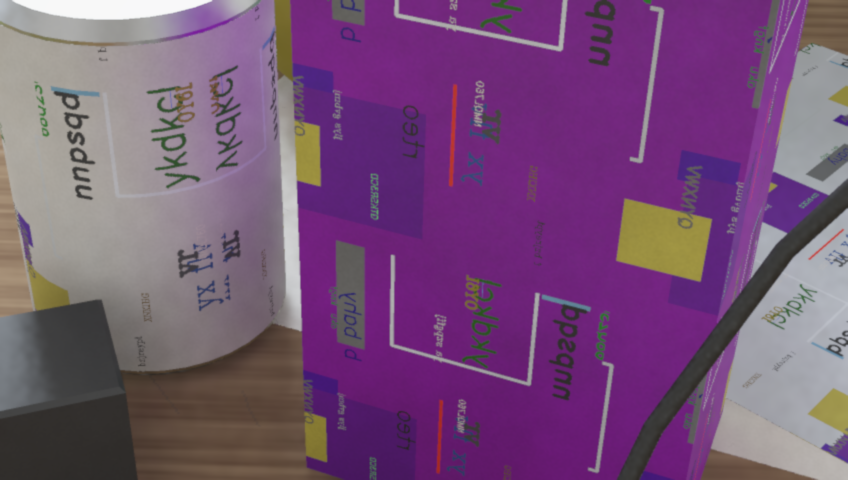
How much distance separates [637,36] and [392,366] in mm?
108

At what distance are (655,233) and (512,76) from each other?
43 mm

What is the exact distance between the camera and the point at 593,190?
272 mm

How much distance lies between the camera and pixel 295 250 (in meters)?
0.430

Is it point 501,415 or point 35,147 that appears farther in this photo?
point 35,147

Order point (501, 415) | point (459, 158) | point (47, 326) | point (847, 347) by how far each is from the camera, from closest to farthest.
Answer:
1. point (459, 158)
2. point (501, 415)
3. point (47, 326)
4. point (847, 347)

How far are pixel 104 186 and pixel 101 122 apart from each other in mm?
19

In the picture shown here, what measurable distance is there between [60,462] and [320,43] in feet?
0.410

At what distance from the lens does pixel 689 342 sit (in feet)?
0.929

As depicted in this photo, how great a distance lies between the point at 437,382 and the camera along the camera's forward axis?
317 mm

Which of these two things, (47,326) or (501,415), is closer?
(501,415)

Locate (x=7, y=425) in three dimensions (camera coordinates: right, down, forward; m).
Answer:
(-0.097, 0.043, 0.315)

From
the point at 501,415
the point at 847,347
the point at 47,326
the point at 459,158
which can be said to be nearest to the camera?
the point at 459,158

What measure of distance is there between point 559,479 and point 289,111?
22.4 centimetres

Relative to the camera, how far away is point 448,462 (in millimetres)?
331

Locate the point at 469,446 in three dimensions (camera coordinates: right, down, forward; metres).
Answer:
(0.011, 0.049, 0.325)

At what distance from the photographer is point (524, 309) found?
0.969ft

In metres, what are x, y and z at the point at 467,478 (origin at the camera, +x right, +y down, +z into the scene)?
(0.011, 0.058, 0.331)

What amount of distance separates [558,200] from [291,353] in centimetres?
13.7

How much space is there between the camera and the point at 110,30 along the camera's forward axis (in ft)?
1.037

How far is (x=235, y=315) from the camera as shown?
1.235 feet

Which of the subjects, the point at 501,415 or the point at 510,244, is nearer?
the point at 510,244

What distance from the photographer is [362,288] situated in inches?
12.22
